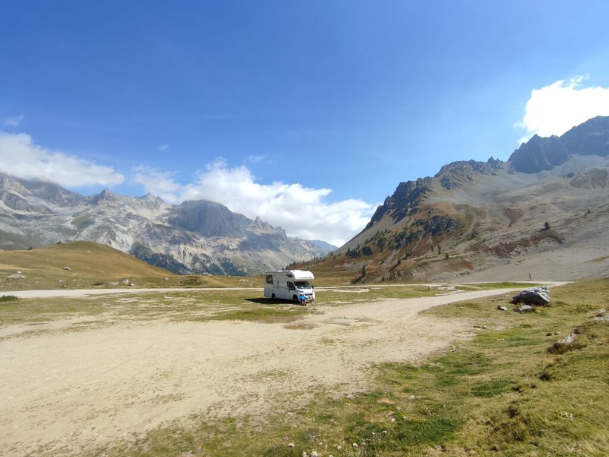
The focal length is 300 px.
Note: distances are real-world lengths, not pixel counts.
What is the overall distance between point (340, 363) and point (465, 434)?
814 centimetres

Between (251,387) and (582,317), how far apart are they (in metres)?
23.4

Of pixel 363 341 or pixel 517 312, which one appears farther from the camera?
pixel 517 312

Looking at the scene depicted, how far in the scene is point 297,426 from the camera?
8.82 metres

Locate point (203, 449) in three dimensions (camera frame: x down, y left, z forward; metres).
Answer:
(5.82, 2.67, 7.82)

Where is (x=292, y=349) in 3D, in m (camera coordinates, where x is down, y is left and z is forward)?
(7.15, 0.69, 17.59)

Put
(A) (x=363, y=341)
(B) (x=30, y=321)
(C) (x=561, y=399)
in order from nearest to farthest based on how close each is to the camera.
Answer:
(C) (x=561, y=399) → (A) (x=363, y=341) → (B) (x=30, y=321)

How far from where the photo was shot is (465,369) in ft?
42.5

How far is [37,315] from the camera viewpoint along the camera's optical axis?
92.3 ft

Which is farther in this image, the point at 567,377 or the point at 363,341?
the point at 363,341

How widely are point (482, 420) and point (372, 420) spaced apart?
9.77 ft

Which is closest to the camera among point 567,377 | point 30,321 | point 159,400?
point 567,377

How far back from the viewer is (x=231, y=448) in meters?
7.79

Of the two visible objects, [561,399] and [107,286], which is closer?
[561,399]

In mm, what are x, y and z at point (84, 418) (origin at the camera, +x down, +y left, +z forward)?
(6251, 7260, 9781)

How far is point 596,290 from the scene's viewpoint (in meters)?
37.8

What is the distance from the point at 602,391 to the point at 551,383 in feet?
4.96

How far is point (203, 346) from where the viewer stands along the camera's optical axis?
59.7ft

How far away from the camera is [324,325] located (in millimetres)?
24844

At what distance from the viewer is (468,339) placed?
19172 millimetres

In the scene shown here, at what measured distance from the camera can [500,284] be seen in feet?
220

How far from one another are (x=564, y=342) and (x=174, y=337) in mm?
21391

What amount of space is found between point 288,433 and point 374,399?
3.63 m
